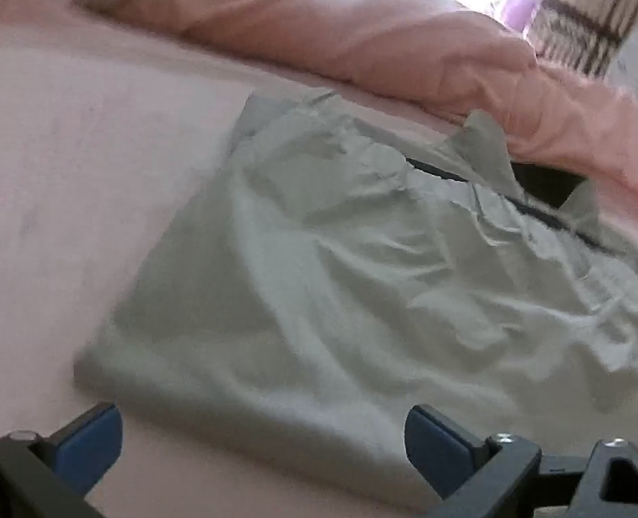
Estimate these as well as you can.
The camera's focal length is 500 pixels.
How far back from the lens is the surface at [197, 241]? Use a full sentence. Measured from the camera, the surface at [197, 241] is 22.5 cm away.
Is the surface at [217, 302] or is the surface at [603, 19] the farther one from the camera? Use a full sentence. From the camera's viewpoint, the farther of the surface at [217, 302] and the surface at [603, 19] is the surface at [603, 19].
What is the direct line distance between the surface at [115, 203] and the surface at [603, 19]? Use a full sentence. Going straight from the surface at [115, 203] to the surface at [603, 19] covers 252.4 cm.
